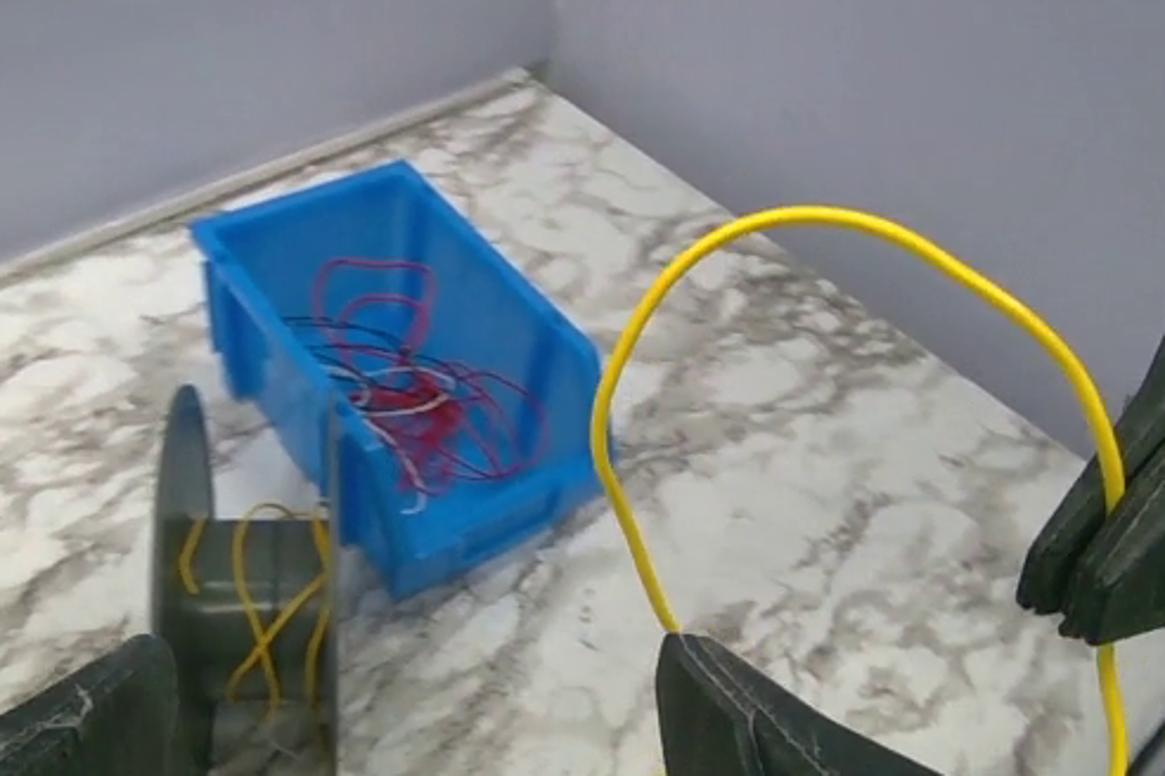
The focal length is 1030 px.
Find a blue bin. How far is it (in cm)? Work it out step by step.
Position in the image: (375, 214)
Edge pixels: (281, 196), (534, 531)
Size in pixels = sqrt((534 - 281)**2 + (531 - 196)**2) = 420 px
True size ~ 25.3 cm
Depth = focal length * true size / size in pixels = 1030 * 25.3 / 420 = 62.0 cm
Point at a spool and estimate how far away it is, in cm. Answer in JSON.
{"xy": [200, 616], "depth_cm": 41.3}
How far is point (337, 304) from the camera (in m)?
0.680
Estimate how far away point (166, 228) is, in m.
0.769
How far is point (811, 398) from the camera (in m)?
0.731
